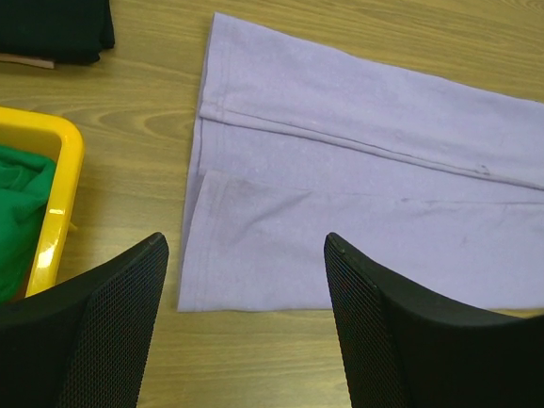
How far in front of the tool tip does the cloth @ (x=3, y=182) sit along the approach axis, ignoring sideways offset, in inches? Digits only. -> 2.5
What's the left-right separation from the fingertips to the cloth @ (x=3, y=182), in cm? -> left 14.6
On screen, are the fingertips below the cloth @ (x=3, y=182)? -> yes
